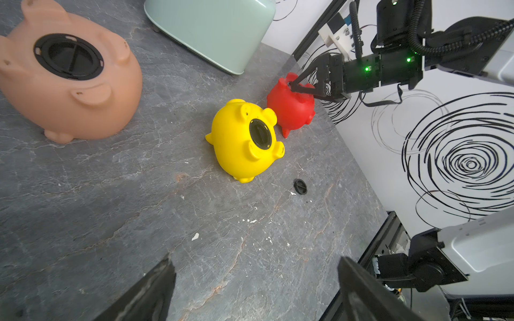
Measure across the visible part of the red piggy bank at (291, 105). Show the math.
Physical size ~ 10.8 cm
Edges: (277, 82), (303, 124)
Size in pixels = sqrt((303 - 277)**2 + (124 - 82)**2) = 49 px
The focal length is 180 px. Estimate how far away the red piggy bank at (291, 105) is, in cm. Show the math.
Distance = focal length * physical size / size in pixels = 180 * 10.8 / 49 = 39.7 cm
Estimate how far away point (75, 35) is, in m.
0.17
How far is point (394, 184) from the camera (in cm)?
63.7
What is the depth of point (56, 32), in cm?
15.7
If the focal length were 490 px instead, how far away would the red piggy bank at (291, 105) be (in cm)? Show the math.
Distance = focal length * physical size / size in pixels = 490 * 10.8 / 49 = 108.0 cm
